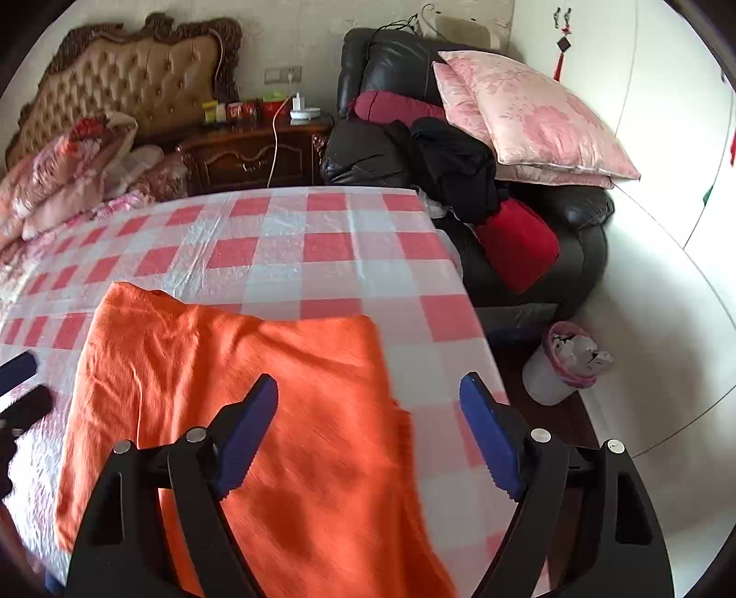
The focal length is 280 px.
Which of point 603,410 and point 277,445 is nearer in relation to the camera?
point 277,445

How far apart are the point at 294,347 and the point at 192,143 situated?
1.031m

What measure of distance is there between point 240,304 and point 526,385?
38.09 inches

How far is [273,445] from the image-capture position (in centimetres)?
15.1

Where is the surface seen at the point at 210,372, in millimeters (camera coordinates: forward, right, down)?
(174, -112, 47)

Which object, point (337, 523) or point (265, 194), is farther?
point (265, 194)

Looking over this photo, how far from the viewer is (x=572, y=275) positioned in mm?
692

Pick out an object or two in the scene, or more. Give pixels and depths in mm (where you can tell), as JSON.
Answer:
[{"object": "black sofa", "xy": [575, 221], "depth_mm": 680}, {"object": "orange pants", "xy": [314, 429], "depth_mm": 153}, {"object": "tan headboard", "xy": [138, 78]}, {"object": "red cushion", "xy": [515, 244], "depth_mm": 552}, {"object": "checkered desk", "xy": [322, 249], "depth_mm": 325}, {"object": "small bin", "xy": [557, 368], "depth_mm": 715}]

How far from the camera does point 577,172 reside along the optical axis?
579 millimetres

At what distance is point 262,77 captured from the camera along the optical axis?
95.3 centimetres

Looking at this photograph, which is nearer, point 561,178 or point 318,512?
point 318,512

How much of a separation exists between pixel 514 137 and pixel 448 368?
61.5cm

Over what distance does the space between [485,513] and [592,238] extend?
2.923ft

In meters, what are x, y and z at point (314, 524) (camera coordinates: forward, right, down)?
(0.121, -0.031, 0.120)

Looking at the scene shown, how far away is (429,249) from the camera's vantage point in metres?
0.344

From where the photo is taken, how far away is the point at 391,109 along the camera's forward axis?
0.751 metres

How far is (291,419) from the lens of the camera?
0.160 m

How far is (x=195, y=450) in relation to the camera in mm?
62
